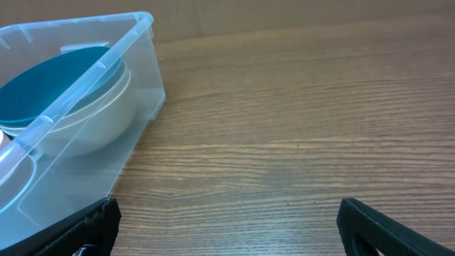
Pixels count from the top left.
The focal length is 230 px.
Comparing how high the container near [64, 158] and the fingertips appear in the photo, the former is higher.
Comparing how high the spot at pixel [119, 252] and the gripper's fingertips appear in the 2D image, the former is lower.
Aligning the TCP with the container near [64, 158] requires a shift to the left.
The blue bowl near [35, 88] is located 37.7 centimetres from the end effector's fingertips.
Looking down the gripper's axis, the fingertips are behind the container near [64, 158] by 10.7 centimetres.
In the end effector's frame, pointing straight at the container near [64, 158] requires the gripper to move down.
